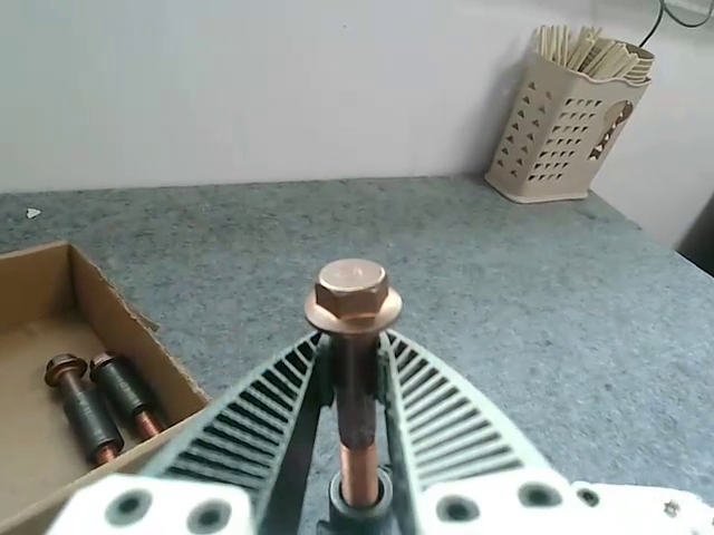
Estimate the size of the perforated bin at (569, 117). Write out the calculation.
Real size ≈ 15.9 cm
Edges: (540, 201), (587, 77)
Size in the image = sqrt((587 - 540)^2 + (201 - 77)^2) = 133 px
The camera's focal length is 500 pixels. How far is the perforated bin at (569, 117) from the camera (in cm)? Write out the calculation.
Distance = focal length * real size / size in the image = 500 * 15.9 / 133 = 59.8 cm
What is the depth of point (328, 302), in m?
0.12
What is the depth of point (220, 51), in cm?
41.9
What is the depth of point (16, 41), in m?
0.34
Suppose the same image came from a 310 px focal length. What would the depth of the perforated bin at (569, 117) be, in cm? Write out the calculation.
Distance = focal length * real size / size in the image = 310 * 15.9 / 133 = 37.1 cm
